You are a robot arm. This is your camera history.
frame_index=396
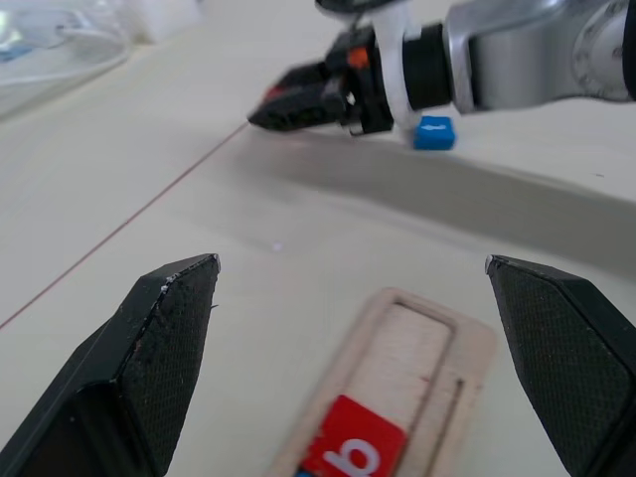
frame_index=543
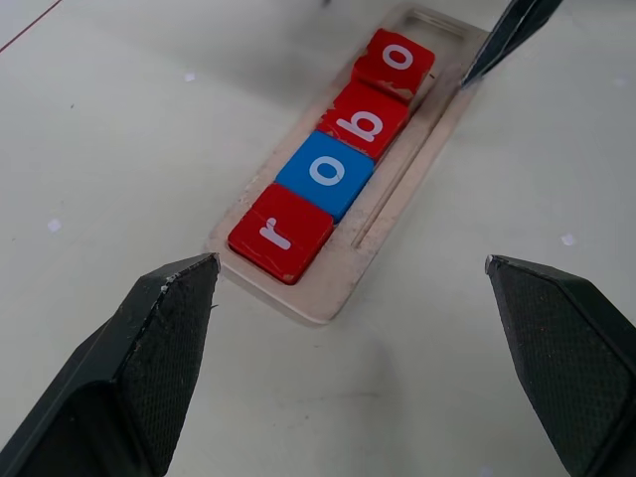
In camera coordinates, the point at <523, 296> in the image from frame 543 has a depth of 8.5 centimeters.
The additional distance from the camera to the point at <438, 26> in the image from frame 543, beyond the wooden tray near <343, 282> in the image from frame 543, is 5.3 centimeters.
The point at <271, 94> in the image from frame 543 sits 19.0 centimeters from the camera.
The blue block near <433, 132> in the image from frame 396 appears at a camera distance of 26.8 centimeters.
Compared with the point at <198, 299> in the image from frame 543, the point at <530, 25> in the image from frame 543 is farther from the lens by 5.6 centimeters.
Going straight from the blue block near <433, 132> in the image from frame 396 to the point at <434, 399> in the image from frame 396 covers 18.1 centimeters.
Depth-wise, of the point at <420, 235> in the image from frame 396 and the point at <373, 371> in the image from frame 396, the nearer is the point at <373, 371> in the image from frame 396.
